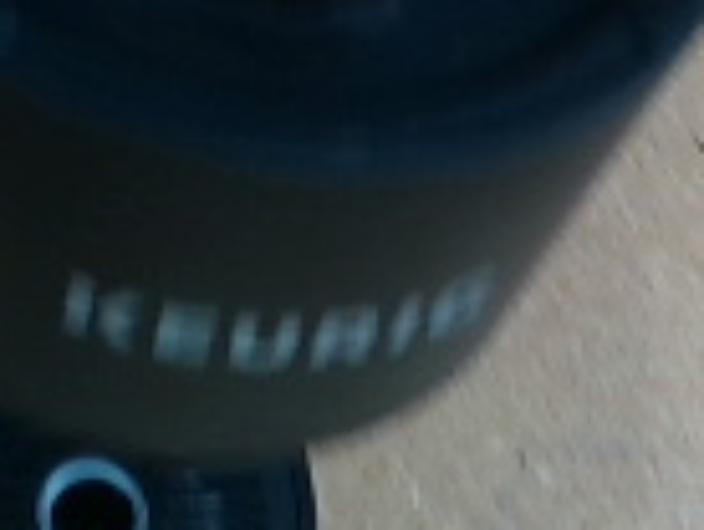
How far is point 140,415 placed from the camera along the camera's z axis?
212mm

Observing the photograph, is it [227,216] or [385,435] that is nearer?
[227,216]

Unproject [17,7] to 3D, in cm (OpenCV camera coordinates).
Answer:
(-3.6, -2.8, 16.8)

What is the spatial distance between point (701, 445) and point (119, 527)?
18.6 cm

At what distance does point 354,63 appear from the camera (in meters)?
0.184

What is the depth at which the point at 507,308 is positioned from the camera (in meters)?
0.226

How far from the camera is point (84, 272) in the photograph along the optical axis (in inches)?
7.34

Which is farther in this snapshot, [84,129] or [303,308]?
[303,308]

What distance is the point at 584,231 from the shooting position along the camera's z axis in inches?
20.20

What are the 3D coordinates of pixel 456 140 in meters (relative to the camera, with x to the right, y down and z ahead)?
(0.011, -0.013, 0.173)

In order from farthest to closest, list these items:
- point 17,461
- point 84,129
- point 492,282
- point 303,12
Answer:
1. point 17,461
2. point 492,282
3. point 303,12
4. point 84,129

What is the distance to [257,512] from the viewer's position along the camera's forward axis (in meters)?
0.405

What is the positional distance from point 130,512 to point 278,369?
20.9 centimetres

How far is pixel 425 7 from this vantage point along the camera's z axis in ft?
0.627

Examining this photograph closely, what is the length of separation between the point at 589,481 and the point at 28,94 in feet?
1.085

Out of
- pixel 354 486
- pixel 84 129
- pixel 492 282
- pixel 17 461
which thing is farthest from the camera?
pixel 354 486

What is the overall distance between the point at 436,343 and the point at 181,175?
0.188ft

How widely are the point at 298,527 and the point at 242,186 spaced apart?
0.249 meters

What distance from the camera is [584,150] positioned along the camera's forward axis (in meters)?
0.186

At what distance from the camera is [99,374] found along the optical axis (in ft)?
0.672

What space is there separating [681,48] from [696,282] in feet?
1.095

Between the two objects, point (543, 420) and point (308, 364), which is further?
point (543, 420)

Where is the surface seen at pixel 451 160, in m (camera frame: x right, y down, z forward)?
(0.011, -0.011, 0.173)
